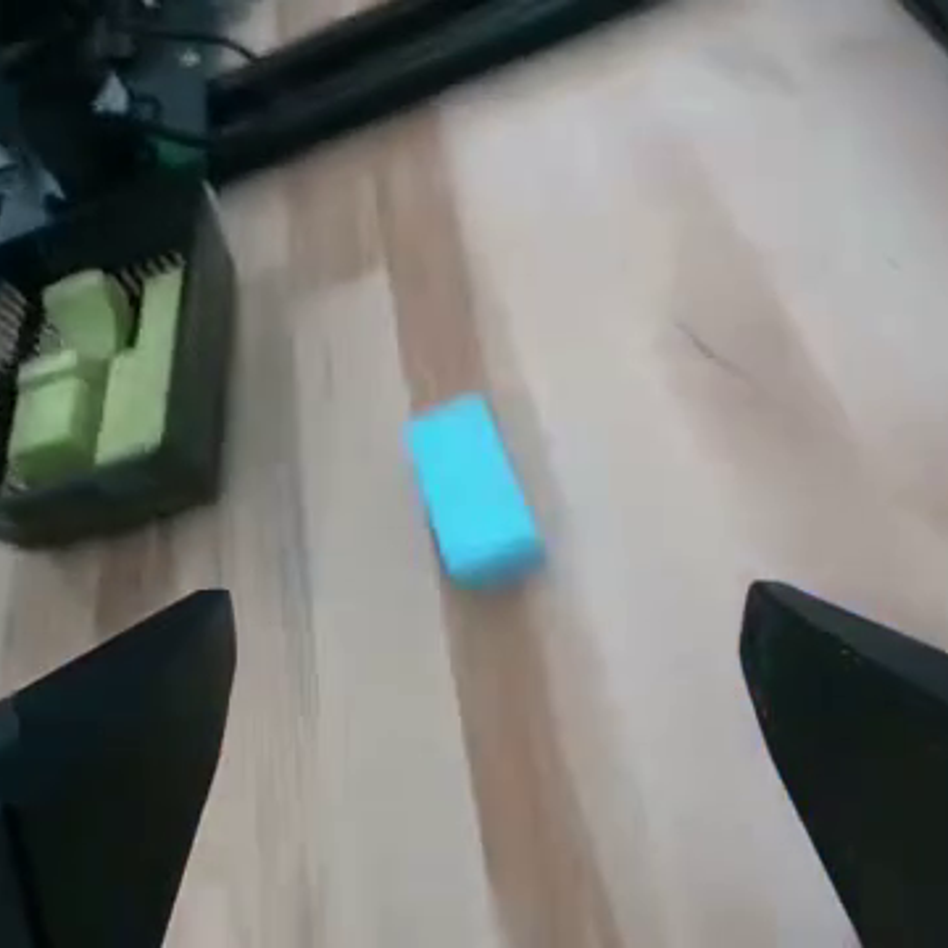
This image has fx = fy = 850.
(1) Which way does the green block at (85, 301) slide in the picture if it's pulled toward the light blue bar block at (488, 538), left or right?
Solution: Right
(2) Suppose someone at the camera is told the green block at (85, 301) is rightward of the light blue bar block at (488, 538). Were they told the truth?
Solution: No
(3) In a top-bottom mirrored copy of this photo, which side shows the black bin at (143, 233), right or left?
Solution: Left
